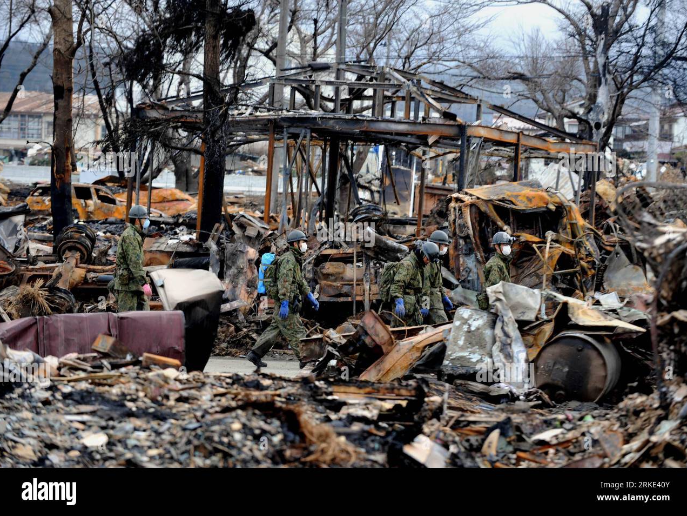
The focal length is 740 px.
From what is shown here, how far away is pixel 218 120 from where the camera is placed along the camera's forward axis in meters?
14.2

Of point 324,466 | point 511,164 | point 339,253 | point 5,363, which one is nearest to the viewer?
point 324,466

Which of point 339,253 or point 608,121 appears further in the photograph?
point 608,121

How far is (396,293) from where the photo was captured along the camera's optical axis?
386 inches

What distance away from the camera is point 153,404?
231 inches

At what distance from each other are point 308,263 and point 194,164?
103 ft

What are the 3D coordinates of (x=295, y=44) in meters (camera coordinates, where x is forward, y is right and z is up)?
(33.41, -2.18, 9.59)

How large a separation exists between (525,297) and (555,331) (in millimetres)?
514

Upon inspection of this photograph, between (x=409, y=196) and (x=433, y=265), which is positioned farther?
(x=409, y=196)

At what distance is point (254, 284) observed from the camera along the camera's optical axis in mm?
12387

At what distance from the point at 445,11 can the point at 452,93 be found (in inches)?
448

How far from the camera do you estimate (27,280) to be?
12187 mm

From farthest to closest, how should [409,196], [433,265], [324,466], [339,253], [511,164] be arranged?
[511,164]
[409,196]
[339,253]
[433,265]
[324,466]

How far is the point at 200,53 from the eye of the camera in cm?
1676

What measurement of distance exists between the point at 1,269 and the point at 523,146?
1192 centimetres

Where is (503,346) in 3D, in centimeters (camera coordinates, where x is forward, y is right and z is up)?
(776, 167, -93)

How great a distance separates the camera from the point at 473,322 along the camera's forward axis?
26.2 feet

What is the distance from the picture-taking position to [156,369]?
22.0 feet

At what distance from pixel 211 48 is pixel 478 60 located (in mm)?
17319

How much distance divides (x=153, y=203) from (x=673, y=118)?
21.0m

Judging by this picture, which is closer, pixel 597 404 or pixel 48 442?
pixel 48 442

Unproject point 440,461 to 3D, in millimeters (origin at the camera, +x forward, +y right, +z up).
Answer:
(4971, 653, -1363)

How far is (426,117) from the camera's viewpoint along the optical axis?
667 inches
